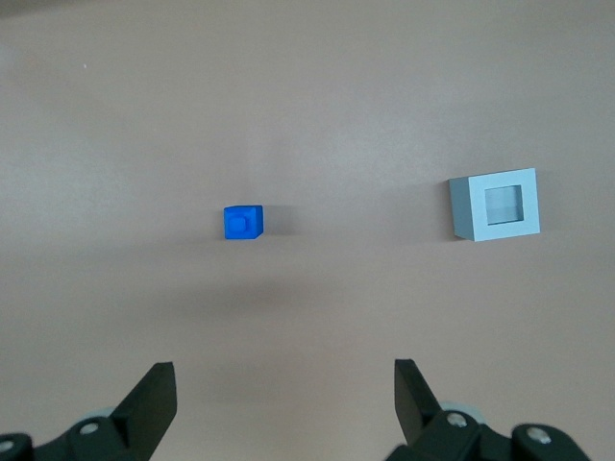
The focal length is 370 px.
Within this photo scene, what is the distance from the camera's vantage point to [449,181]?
0.582 m

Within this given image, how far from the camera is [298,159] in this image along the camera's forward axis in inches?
23.11

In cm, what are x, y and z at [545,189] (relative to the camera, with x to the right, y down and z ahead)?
(36.8, -6.5, 57.9)

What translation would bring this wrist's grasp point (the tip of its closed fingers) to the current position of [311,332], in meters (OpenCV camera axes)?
(0.010, 0.116, 0.460)

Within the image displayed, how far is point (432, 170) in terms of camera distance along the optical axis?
58.2cm

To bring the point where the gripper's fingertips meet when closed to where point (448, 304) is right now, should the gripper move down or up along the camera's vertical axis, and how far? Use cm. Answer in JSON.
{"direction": "down", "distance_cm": 6.8}

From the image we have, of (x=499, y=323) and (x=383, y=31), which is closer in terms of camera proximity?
(x=383, y=31)

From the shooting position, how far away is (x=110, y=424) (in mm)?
106

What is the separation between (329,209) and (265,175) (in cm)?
11.5

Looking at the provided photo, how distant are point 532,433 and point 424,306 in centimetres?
53.8

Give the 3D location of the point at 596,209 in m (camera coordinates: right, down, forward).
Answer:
(0.450, -0.034, 0.580)

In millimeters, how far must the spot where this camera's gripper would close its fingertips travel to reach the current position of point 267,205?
455

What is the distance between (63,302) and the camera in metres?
0.621

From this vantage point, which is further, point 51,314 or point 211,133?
point 51,314

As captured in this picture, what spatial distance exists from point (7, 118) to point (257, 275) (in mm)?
476

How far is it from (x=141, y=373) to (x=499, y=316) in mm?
607

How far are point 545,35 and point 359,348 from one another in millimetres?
567

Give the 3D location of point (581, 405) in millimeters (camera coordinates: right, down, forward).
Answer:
(451, 292, 613)

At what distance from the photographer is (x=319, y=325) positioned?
613 millimetres

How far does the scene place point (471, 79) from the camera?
22.27 inches

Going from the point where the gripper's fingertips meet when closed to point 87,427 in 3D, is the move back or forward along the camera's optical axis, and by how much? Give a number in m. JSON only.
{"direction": "back", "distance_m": 0.059}

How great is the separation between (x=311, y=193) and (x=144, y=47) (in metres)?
0.348

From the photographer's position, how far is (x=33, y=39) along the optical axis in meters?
0.578

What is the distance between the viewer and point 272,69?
0.573m
